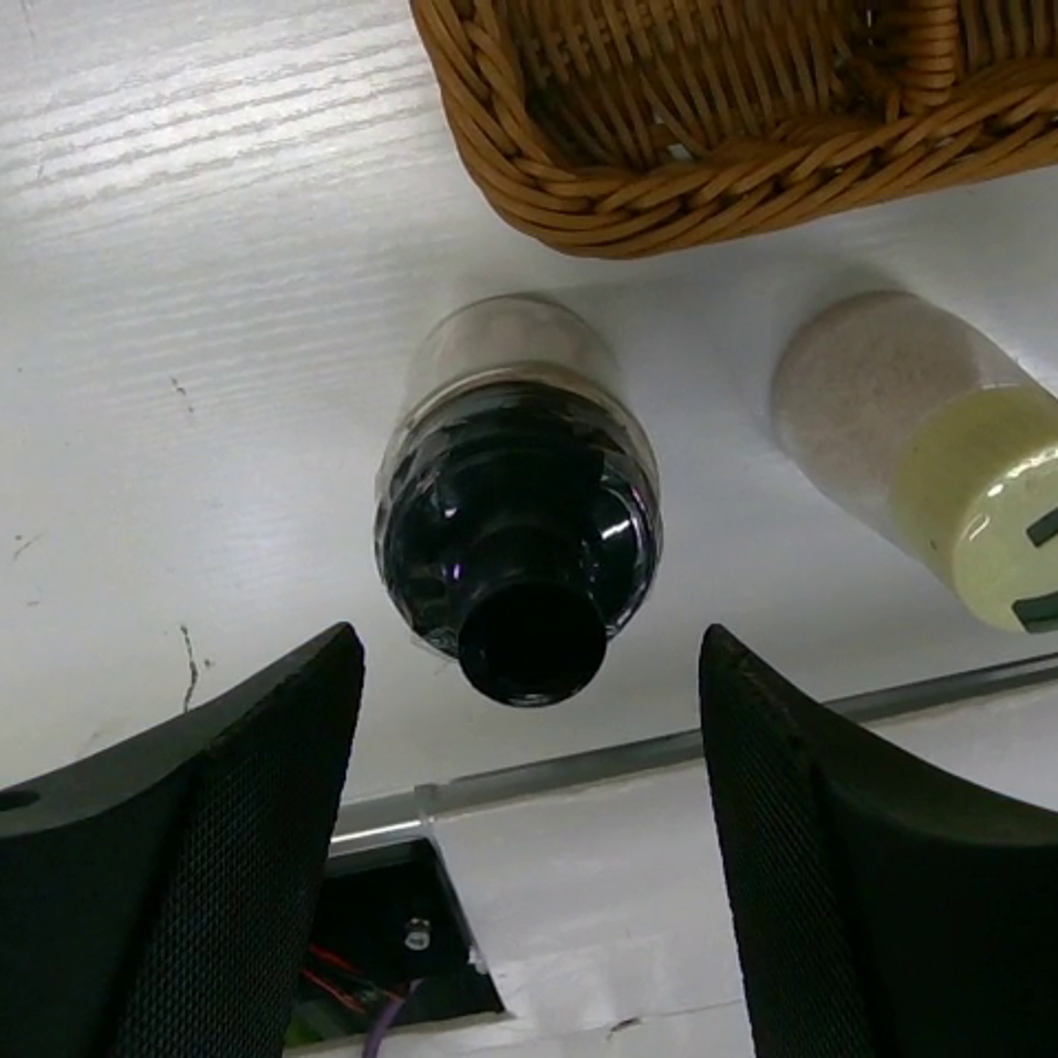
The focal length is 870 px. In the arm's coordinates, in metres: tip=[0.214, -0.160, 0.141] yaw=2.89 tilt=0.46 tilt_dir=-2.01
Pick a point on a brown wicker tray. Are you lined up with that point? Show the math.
Brown wicker tray: at (627, 126)
Spot straight below the gripper: (524, 633)
Error right in the picture: about 0.034 m
Error up in the picture: about 0.082 m
Picture right, in the arm's axes = (cos(yaw), sin(yaw)) = (cos(2.89), sin(2.89)) = (-0.969, 0.249)
Picture up, in the arm's axes = (-sin(yaw), cos(yaw)) = (-0.249, -0.969)
Move = error right * picture right + error up * picture up = 0.034 * (-0.969, 0.249) + 0.082 * (-0.249, -0.969) = (-0.053, -0.071) m
New position = tip + move = (0.214, -0.160) + (-0.053, -0.071) = (0.161, -0.231) m
Length of the move = sqrt((-0.053)^2 + (-0.071)^2) = 0.089 m
Lined up (within 0.02 m)? 0.089 >= 0.02, so no
